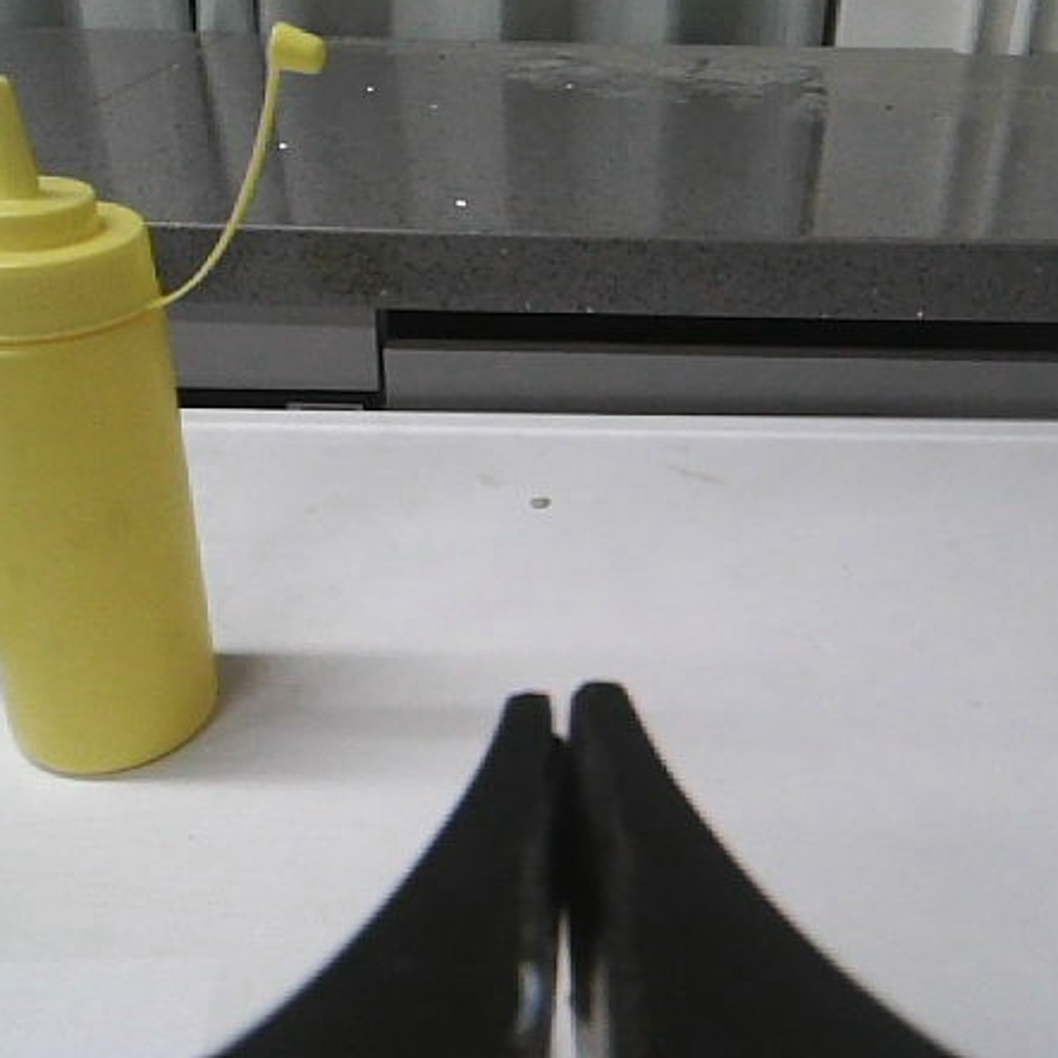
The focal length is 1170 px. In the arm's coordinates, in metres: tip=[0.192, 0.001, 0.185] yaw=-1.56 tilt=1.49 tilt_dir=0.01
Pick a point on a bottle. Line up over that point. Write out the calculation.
Bottle: at (65, 488)
Where the gripper would land: below the image
Error right in the image ≈ -0.137 m
Error up in the image ≈ 0.188 m
Image right, in the arm's axes = (cos(yaw), sin(yaw)) = (cos(-1.56), sin(-1.56)) = (0.011, -1.000)
Image up, in the arm's axes = (-sin(yaw), cos(yaw)) = (1.000, 0.011)
Move = error right · image right + error up · image up = -0.137 · (0.011, -1.000) + 0.188 · (1.000, 0.011) = (0.186, 0.139) m
Target = tip + move = (0.192, 0.001) + (0.186, 0.139) = (0.378, 0.140) m
Length of the move = √(0.186² + 0.139²) = 0.232 m
Already lined up (within 0.02 m)? 0.232 ≥ 0.02, so no
